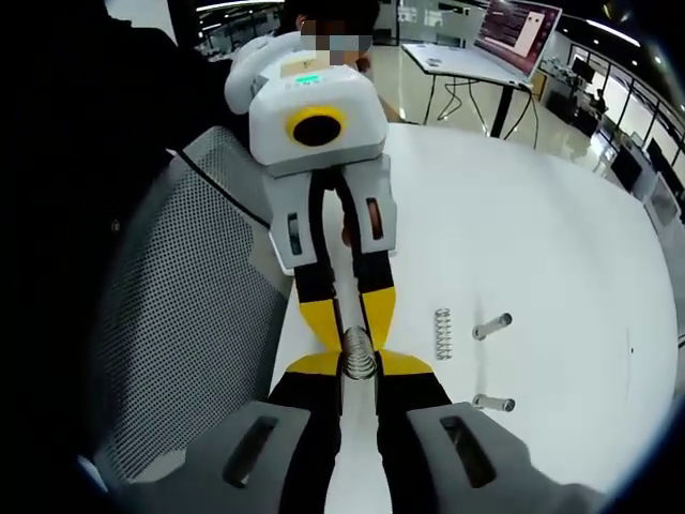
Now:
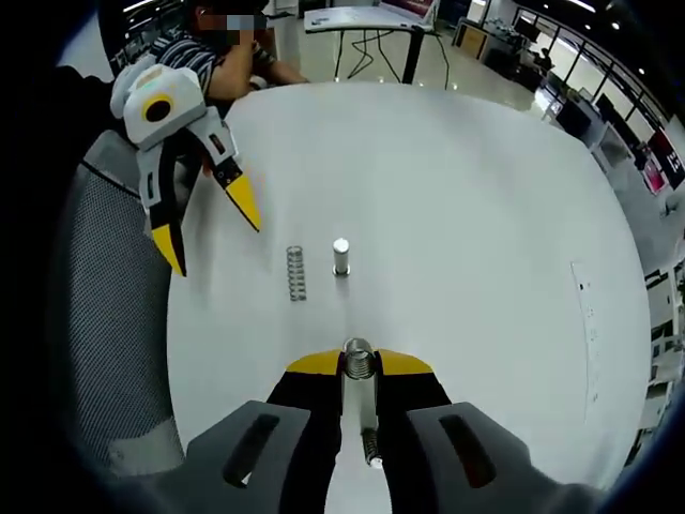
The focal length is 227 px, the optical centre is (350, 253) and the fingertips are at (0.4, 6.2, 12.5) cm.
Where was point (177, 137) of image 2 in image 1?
[325, 173]
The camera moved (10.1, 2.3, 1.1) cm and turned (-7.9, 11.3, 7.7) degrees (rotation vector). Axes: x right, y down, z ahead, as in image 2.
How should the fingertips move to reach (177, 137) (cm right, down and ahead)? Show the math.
Same point in image 1: (325, 173)
Lens distortion: too large to triangulate
Depth: about 14.5 cm
Right of the camera: about -16.3 cm
Down from the camera: about -10.9 cm
From the fingertips = (right, down, depth) - fingertips = (-16.3, -10.9, 14.5) - (0.4, 6.2, 12.5) = (-16.7, -17.1, 2.0) cm
Between the fingers? no
